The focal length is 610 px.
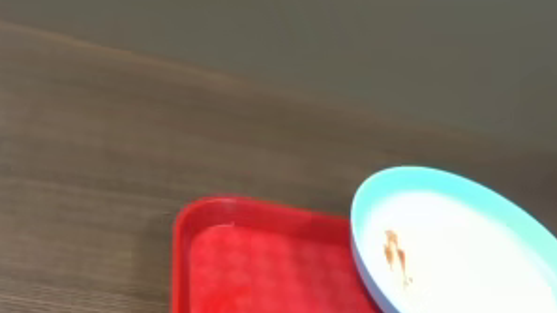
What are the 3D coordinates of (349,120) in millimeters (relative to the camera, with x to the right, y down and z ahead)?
(71, -36, 616)

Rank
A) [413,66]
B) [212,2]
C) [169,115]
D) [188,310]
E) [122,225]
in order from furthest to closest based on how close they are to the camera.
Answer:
[413,66]
[212,2]
[169,115]
[122,225]
[188,310]

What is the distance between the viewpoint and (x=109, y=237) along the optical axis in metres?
0.36

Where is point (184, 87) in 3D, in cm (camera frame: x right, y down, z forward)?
(-8.7, -6.4, 56.0)

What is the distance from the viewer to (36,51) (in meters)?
0.53

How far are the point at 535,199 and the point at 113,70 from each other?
421mm

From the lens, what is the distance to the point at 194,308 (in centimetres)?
33.5

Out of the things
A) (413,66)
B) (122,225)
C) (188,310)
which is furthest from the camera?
(413,66)

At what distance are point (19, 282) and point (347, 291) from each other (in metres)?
0.20

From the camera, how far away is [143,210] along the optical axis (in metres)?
0.40

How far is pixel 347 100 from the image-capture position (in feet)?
2.14

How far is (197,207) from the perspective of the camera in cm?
38.8

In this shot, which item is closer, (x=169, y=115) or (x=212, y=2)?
(x=169, y=115)

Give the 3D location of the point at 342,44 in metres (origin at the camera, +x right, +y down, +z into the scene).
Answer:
(0.064, -0.114, 0.617)

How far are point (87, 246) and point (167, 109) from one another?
0.624ft

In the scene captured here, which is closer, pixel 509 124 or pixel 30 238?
pixel 30 238

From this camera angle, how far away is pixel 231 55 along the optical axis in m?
0.61

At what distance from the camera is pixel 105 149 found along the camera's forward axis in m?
0.44

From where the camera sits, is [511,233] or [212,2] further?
[212,2]

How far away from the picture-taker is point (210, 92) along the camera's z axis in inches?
22.43

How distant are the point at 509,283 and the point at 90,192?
0.30 meters

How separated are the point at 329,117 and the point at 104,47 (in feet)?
0.75

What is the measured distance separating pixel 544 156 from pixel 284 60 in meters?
0.33
